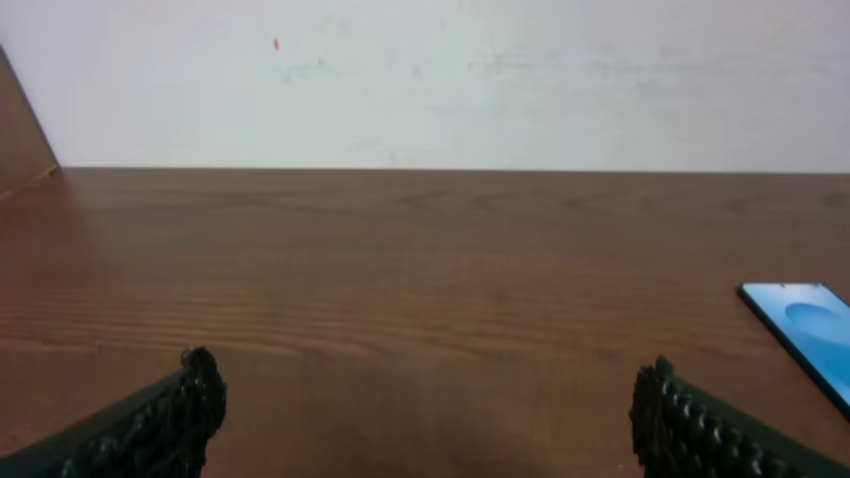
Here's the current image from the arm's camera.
the phone forward distance from tips along the gripper's pointing direction = 21.8 cm.
L/R offset from the jaws to the phone = Right by 30.5 cm.
